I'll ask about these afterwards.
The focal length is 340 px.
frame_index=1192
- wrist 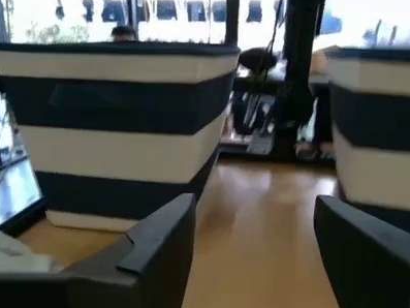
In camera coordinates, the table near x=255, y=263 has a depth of 428 millimetres.
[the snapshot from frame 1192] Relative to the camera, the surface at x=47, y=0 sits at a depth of 3166 millimetres.
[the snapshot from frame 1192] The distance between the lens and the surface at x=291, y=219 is 530 millimetres.
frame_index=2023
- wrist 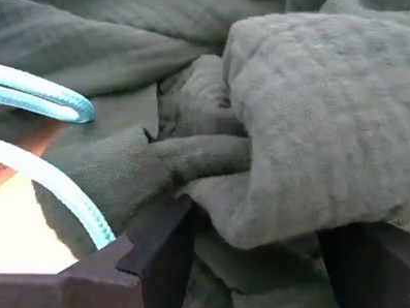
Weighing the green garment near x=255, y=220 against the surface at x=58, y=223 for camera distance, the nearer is the green garment near x=255, y=220.
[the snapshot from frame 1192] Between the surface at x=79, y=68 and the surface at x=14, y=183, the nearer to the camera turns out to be the surface at x=79, y=68.
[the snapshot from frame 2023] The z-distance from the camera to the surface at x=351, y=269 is 79 millimetres.
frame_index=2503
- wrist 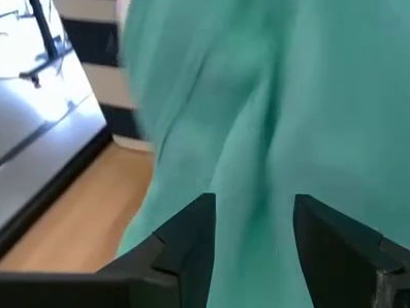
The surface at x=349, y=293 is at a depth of 67 millimetres.
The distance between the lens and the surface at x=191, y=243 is 71 millimetres.
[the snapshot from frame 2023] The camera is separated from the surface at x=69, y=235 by 120 millimetres.
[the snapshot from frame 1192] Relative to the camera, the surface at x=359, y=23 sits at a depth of 2640 millimetres.
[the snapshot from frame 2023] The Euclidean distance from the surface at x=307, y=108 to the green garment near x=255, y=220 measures 29 millimetres.
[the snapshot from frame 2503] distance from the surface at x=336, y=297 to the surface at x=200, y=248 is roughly 32 millimetres
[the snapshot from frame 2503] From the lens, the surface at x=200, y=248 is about 78 millimetres away.
